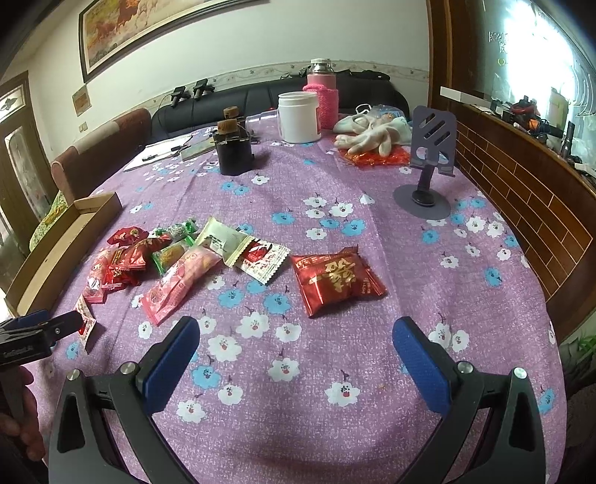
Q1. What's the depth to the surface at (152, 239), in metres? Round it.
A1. 0.23 metres

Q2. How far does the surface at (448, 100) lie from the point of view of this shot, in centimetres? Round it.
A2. 87 centimetres

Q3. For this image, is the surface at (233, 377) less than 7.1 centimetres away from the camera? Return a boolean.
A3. False

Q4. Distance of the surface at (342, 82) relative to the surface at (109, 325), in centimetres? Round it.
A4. 160 centimetres

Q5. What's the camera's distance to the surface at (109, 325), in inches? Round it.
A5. 7 inches

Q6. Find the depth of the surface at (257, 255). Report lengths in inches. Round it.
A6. 8 inches

